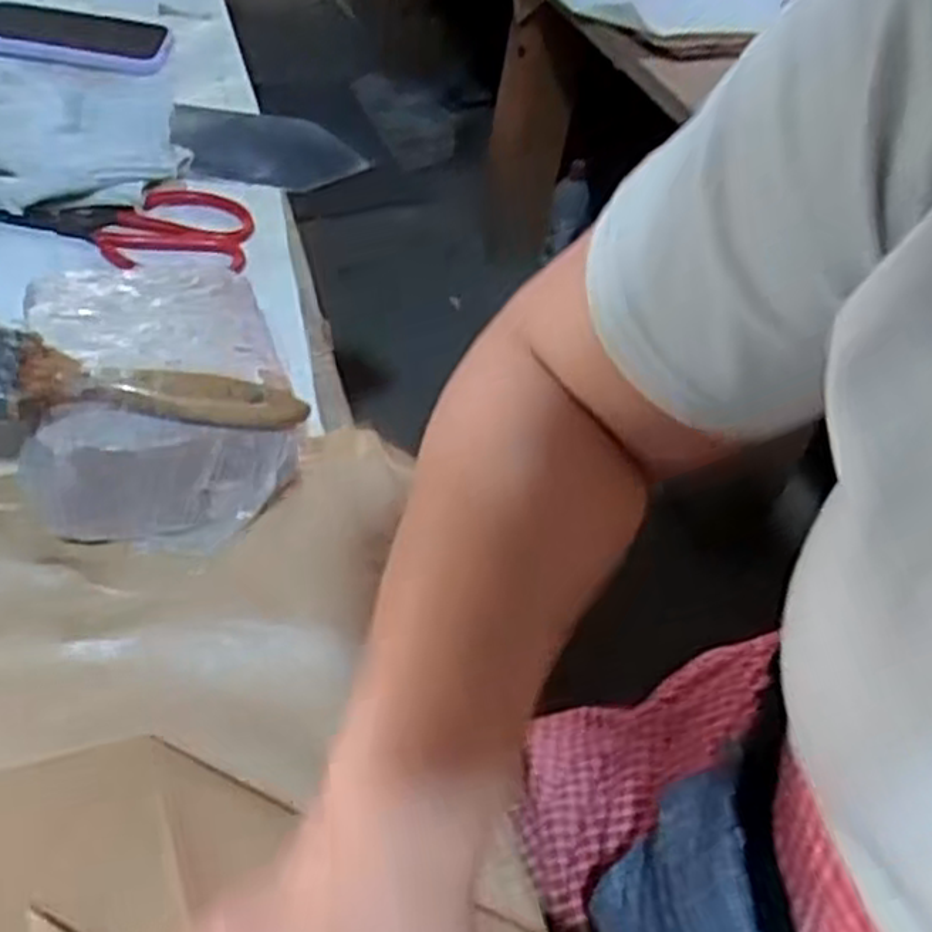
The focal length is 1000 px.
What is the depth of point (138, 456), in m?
0.45
